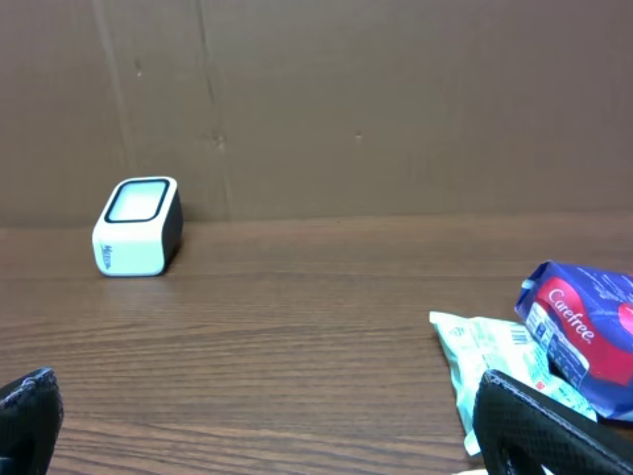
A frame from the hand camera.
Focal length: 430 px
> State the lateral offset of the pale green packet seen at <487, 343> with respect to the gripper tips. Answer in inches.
I'd say 6.6 inches right.
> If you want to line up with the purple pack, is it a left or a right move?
Confirmed: right.
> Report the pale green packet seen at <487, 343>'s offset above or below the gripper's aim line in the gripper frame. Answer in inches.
It's 5.4 inches down in the gripper's frame.
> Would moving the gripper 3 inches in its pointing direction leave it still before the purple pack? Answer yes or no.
yes
